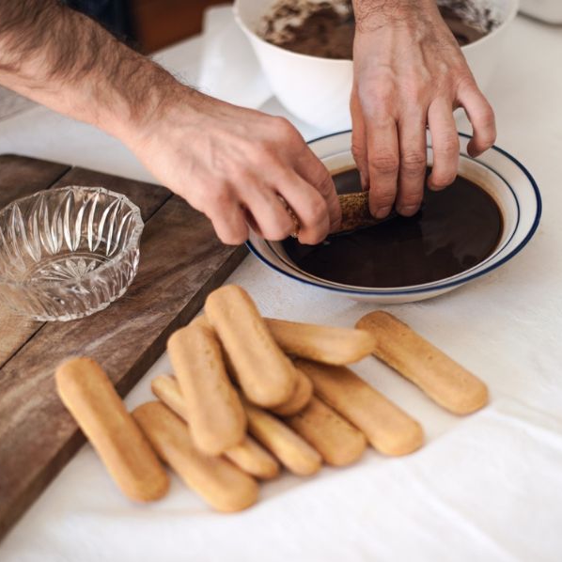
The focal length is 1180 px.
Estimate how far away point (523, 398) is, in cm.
75.5
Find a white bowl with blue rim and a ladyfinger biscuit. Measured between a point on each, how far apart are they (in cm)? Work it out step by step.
White bowl with blue rim: pixel (476, 170), depth ≈ 88.9 cm
Ladyfinger biscuit: pixel (111, 429), depth ≈ 72.3 cm
Offset across the image ≈ 29.8 cm
Depth offset = 88.9 − 72.3 = 16.6 cm
Straight-line distance = √(offset across the image² + depth offset²) = √(29.8² + 16.6²) = 34.1 cm
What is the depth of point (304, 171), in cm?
79.4
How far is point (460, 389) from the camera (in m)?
0.744
